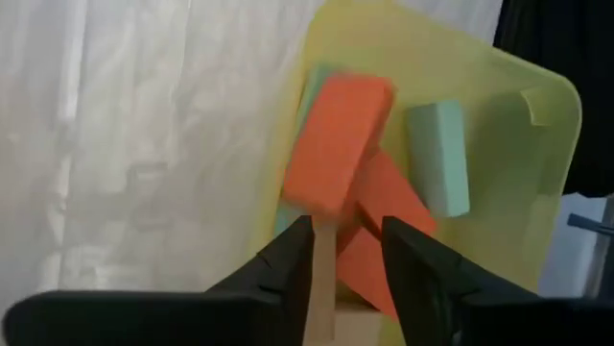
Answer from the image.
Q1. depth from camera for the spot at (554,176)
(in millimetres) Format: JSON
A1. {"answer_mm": 157}

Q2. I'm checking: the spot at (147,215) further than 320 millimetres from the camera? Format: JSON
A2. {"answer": false}

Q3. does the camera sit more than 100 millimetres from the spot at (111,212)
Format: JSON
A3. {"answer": true}

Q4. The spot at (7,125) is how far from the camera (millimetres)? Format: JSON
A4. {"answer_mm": 139}

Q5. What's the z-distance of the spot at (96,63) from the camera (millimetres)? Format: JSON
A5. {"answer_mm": 146}

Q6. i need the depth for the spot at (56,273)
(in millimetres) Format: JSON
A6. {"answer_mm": 154}

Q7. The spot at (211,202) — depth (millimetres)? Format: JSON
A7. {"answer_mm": 172}

